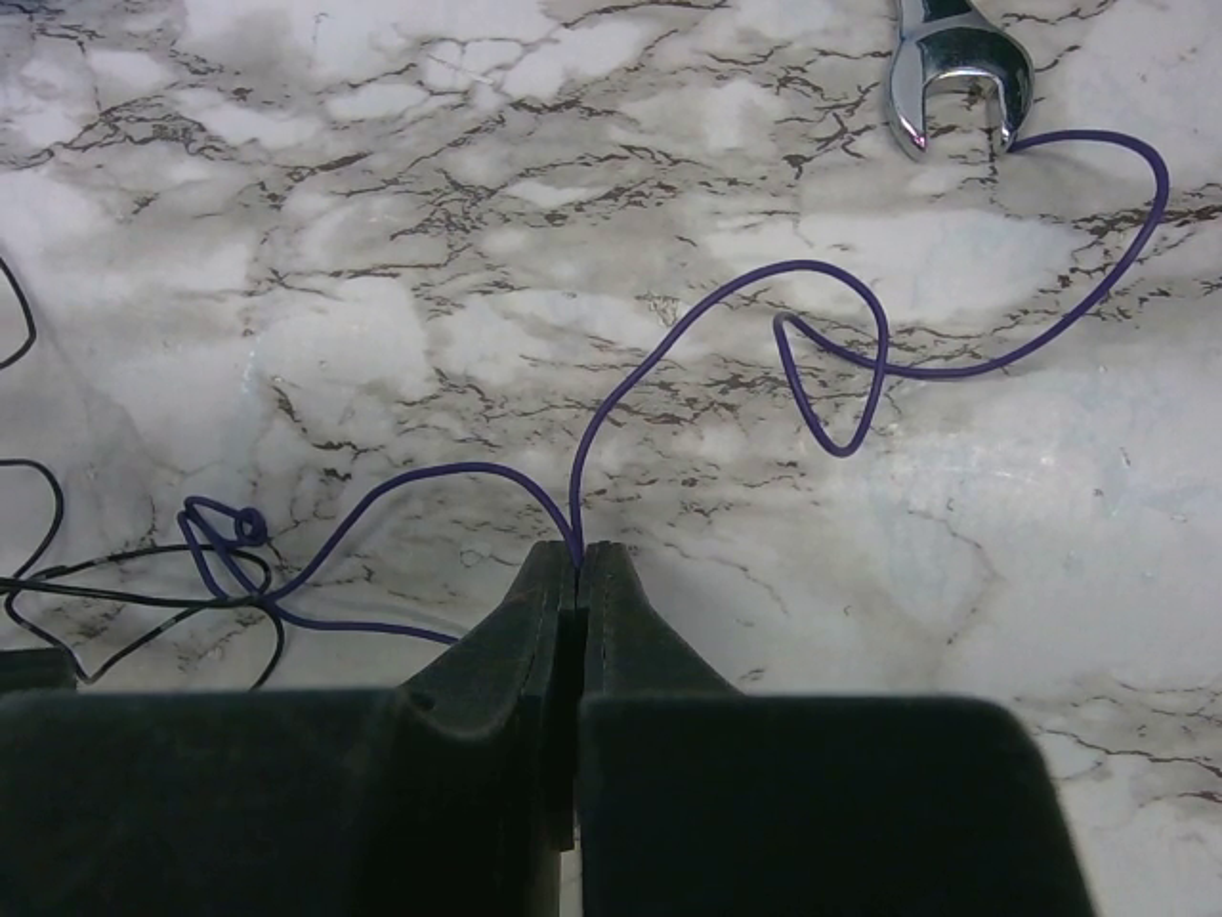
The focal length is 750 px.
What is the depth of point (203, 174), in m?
0.181
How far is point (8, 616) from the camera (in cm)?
18.0
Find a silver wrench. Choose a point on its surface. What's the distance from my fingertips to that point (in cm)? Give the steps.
Where the fingertips would meet: pixel (585, 562), depth ≈ 14.9 cm
Silver wrench: pixel (948, 48), depth ≈ 15.7 cm
Forward = object depth − fingertip depth = 15.7 − 14.9 = 0.8 cm
Right of the fingertips ≈ 7.6 cm
Down from the fingertips ≈ -10.7 cm
Distance = √(forward² + right² + down²) = √(0.8² + 7.6² + (-10.7)²) = 13.1 cm
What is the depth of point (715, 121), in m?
0.166
